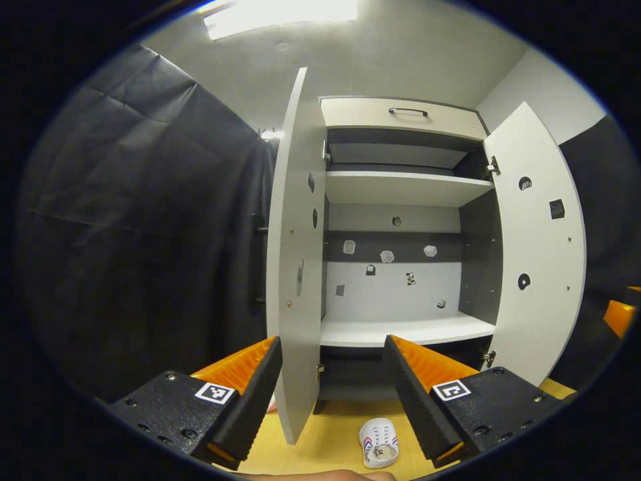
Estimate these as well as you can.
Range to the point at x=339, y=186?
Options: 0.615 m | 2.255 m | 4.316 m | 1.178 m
0.615 m
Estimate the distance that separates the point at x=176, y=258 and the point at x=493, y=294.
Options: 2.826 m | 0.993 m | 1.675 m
0.993 m
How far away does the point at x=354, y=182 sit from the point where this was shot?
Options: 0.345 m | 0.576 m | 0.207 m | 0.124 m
0.576 m
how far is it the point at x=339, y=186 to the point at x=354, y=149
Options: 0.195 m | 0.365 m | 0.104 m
0.195 m
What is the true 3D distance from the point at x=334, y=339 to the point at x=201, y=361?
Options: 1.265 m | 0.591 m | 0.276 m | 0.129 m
0.591 m
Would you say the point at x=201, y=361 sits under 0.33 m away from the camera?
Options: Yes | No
No
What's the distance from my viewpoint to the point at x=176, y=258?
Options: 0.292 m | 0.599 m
0.599 m
